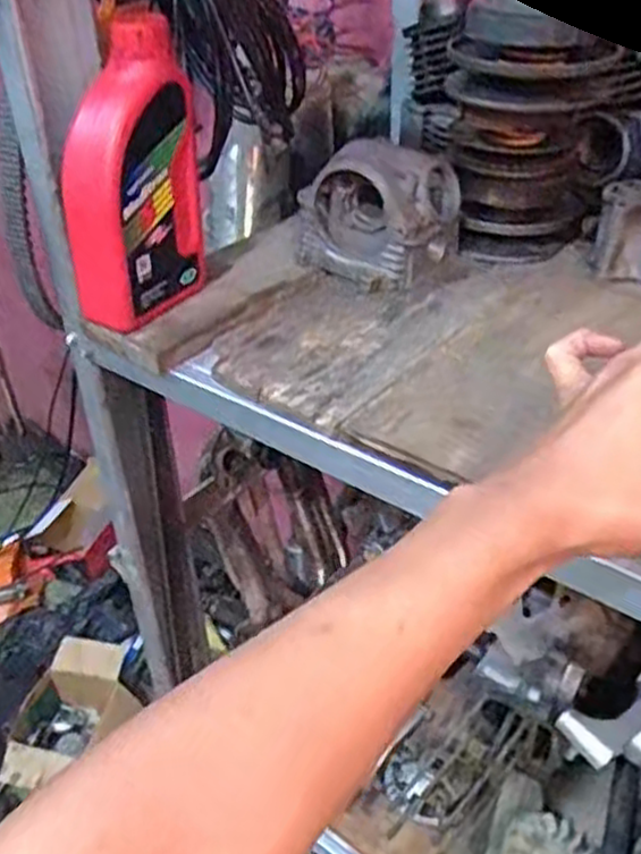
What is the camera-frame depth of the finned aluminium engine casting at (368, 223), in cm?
74.2
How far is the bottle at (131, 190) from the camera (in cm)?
64.1
